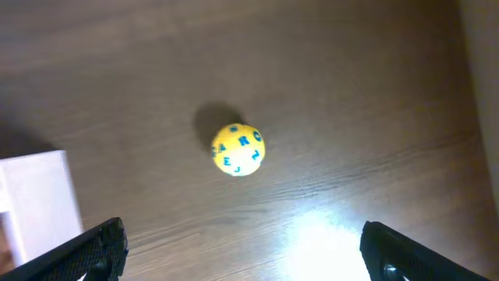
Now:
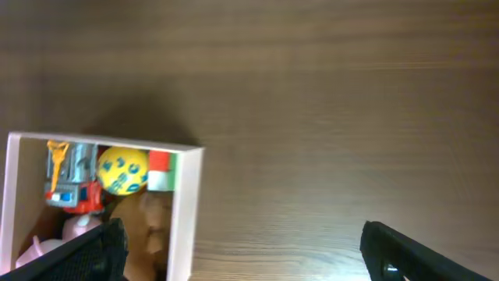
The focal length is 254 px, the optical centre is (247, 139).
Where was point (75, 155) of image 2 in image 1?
out of view
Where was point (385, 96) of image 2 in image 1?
[238, 44]
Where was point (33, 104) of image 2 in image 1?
out of view
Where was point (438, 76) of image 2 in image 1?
[283, 12]
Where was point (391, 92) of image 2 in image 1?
[243, 39]
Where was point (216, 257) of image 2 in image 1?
hidden
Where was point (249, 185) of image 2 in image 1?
[125, 173]
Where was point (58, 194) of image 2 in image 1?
out of view
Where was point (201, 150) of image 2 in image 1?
[57, 152]
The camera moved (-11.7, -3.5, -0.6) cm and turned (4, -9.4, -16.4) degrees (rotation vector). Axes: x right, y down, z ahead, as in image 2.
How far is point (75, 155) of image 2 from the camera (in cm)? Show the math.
In image 1: out of view, so can't triangulate
Depth ≈ 29.7 cm
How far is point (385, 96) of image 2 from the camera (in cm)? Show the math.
In image 1: (238, 44)
Lens distortion: small
With the camera's turn undone = (238, 44) rotated by (-4, 9.4, 16.4) degrees = (304, 69)
Disparity in x = 304 - 385 = -81 px
Pixels from centre = 304 - 247 = 57 px
Depth = (focal length * move right - pixels from centre * move ahead) / disparity = (254 * (-11.7) - 57 * (-0.6)) / (-81) = (-2971.8 - (-34.2)) / (-81) = -2937.6 / (-81) = 36.3 cm
